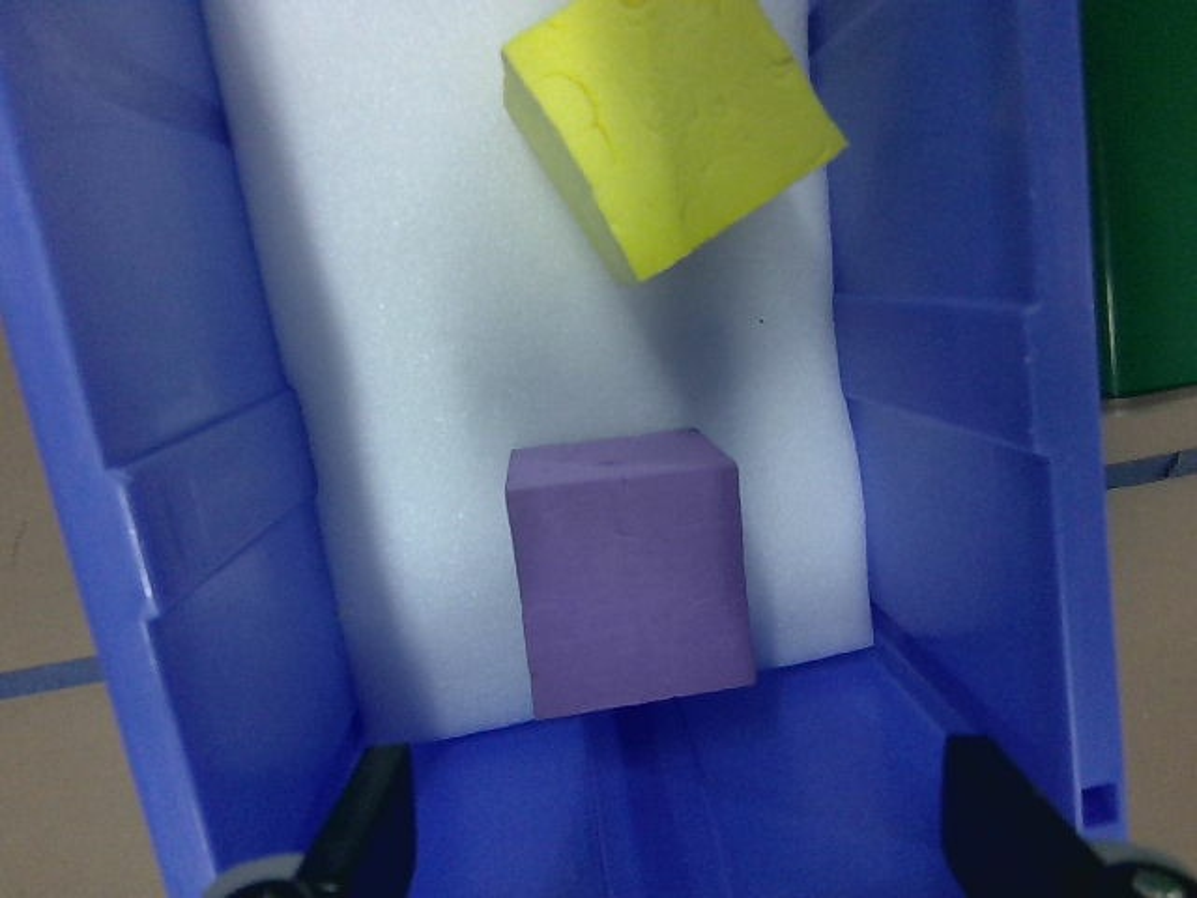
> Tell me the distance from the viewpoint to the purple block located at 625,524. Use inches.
It's roughly 8.4in from the lens.
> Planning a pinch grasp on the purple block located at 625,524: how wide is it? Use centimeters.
The purple block located at 625,524: about 5.6cm.
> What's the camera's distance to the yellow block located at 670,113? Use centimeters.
20.0cm or so.
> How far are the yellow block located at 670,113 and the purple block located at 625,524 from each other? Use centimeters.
Estimated: 9.8cm.
